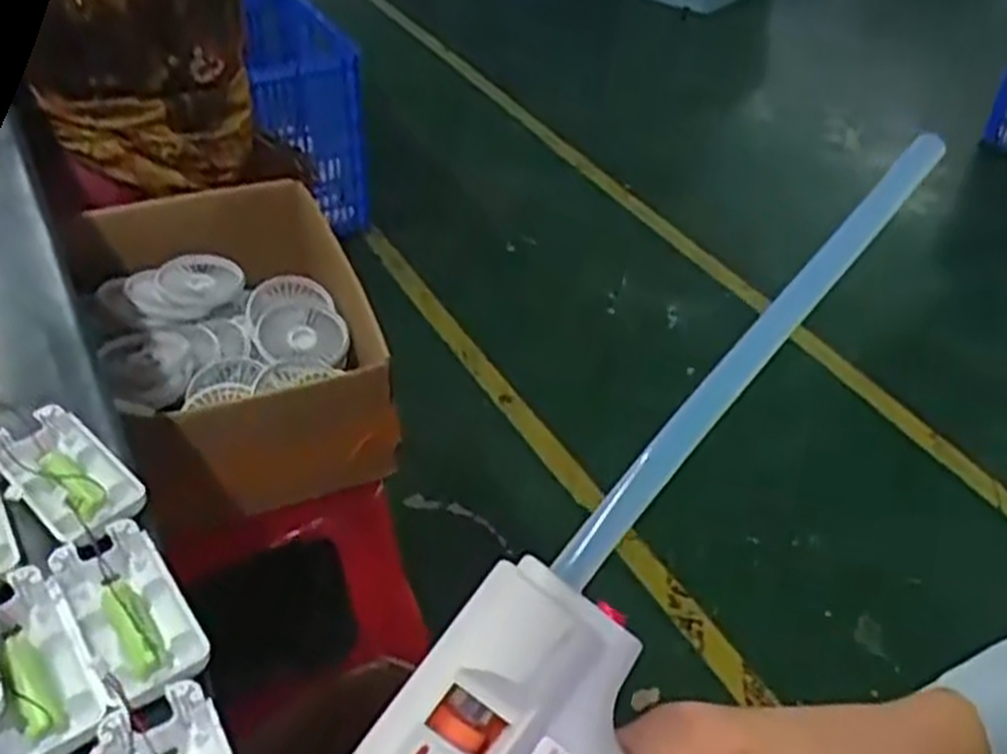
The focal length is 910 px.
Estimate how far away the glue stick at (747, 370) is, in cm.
29.5
